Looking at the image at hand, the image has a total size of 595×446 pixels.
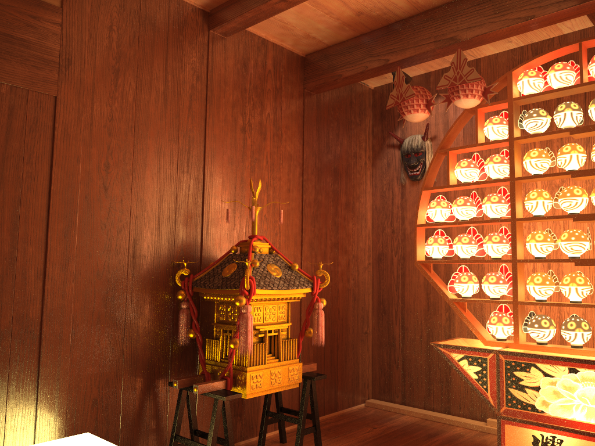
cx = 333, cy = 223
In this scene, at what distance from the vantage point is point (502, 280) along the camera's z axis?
2.79m

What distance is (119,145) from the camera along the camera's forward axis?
255 centimetres

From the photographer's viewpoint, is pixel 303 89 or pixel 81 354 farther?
pixel 303 89

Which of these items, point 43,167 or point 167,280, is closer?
point 43,167

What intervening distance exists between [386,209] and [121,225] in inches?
83.3

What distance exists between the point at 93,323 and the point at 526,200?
88.3 inches

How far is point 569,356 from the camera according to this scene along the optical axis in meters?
2.71

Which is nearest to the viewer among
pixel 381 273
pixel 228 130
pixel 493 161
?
pixel 493 161

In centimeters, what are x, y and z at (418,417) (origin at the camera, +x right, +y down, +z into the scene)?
(59, 136, 360)

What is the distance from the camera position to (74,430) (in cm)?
231

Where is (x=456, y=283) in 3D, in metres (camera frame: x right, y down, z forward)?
(0.70, 0.35, 2.94)

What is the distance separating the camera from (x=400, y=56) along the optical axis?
3.09 metres

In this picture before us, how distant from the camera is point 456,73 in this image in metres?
2.71

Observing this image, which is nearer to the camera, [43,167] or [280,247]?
[43,167]

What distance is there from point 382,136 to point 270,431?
92.5 inches

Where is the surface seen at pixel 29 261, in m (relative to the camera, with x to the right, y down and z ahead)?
(-1.31, 0.17, 2.21)

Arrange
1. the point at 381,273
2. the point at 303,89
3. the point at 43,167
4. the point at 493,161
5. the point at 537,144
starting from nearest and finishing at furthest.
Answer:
1. the point at 43,167
2. the point at 493,161
3. the point at 537,144
4. the point at 303,89
5. the point at 381,273

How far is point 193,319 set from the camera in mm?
2660

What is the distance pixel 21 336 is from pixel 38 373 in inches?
7.0

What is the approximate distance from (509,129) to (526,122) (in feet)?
0.31

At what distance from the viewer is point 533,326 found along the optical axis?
2.63 m

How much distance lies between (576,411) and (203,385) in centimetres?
172

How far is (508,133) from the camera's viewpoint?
9.21 ft
